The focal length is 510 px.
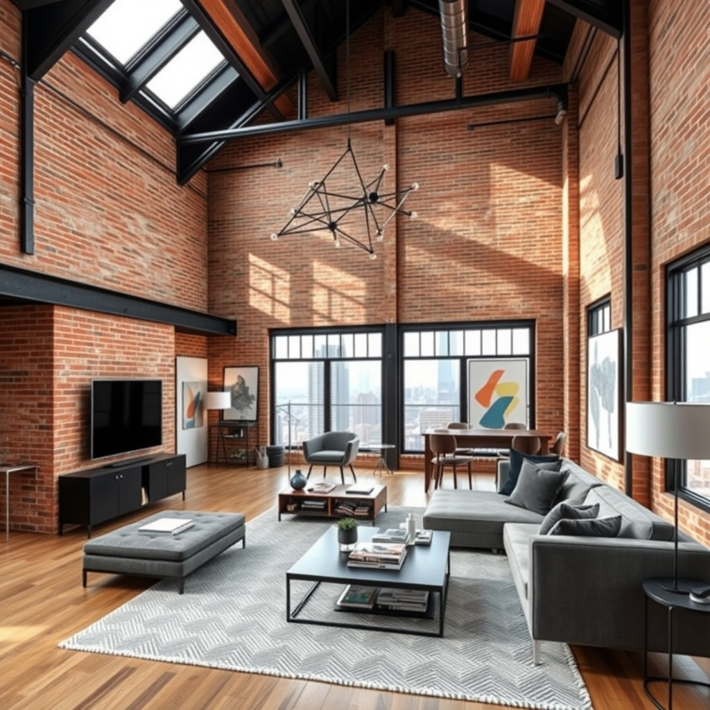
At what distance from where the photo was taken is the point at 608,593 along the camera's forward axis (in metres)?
2.75

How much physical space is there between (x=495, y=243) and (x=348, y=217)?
2.60 metres

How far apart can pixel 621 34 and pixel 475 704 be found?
19.4ft

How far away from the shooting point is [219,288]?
31.9 feet

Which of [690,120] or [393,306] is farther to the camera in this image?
[393,306]

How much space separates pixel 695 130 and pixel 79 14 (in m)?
6.04

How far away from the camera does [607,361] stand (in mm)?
5973

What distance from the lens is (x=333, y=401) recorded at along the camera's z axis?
934 centimetres

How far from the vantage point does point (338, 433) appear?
796 centimetres

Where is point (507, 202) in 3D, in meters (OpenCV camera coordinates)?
(2.53, -2.54, 8.51)

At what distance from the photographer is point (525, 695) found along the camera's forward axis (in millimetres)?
2576

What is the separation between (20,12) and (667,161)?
6.78 m

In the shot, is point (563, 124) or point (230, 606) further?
point (563, 124)

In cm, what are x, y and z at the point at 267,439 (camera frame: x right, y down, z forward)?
(-160, 156, 941)

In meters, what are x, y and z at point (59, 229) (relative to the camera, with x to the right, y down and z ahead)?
(-3.54, -1.50, 6.13)

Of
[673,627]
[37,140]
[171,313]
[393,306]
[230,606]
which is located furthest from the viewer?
[393,306]

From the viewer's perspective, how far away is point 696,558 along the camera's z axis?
2682mm

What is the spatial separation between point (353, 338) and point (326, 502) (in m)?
4.05

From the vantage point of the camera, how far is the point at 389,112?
8180mm

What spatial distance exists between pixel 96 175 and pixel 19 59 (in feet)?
4.93

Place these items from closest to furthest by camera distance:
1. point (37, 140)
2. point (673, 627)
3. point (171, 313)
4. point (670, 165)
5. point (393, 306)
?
point (673, 627) < point (670, 165) < point (37, 140) < point (171, 313) < point (393, 306)

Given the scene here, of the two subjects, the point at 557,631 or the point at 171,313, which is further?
the point at 171,313

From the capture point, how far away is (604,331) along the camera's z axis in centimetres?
672
